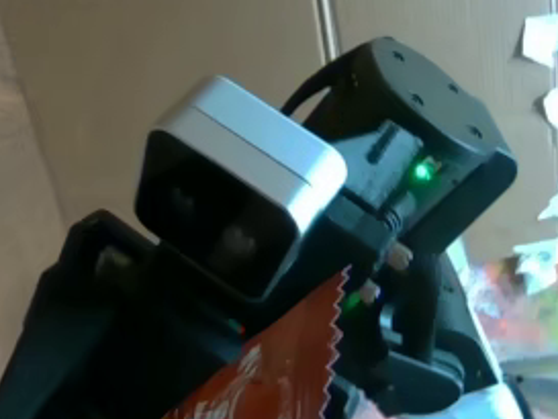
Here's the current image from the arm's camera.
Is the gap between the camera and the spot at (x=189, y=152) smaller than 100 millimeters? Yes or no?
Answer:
No.
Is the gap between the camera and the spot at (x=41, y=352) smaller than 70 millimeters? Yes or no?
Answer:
No.
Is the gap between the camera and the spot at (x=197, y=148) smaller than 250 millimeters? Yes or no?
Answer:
Yes.
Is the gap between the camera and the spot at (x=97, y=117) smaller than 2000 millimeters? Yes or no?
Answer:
Yes.
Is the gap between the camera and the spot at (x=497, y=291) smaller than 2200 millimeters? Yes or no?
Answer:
Yes.
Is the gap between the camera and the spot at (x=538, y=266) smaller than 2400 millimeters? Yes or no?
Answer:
Yes.
